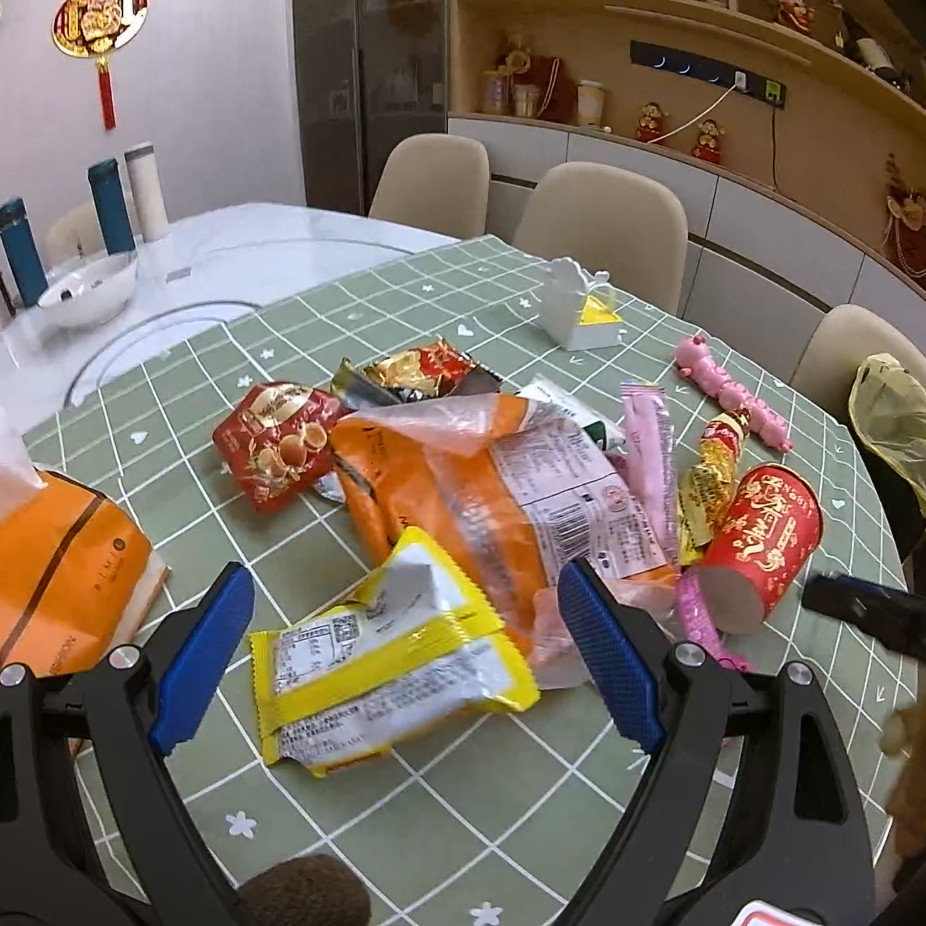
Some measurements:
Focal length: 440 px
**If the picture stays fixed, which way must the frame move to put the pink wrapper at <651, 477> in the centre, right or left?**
Right

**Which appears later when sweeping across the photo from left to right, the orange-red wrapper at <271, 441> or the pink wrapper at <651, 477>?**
The pink wrapper

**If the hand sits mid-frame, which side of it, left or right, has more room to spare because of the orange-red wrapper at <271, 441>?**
Right

